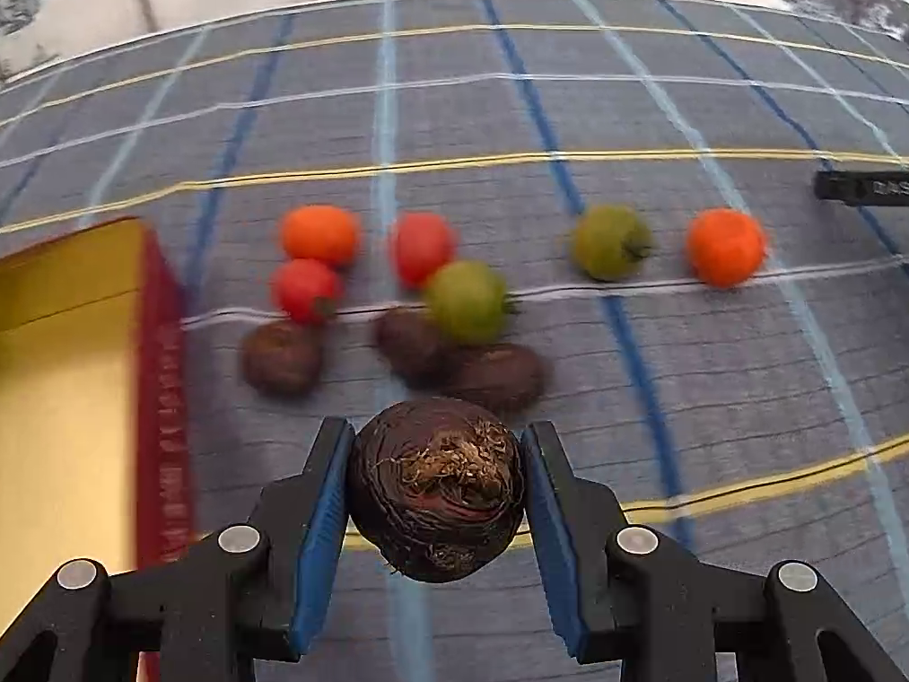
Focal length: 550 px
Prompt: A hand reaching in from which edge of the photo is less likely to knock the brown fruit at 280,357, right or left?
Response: right

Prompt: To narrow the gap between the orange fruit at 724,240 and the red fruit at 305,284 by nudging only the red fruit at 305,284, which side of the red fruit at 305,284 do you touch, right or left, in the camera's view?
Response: left

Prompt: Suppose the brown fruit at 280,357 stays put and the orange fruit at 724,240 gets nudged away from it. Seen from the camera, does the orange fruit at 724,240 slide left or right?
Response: right

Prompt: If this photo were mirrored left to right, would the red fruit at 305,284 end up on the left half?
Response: no

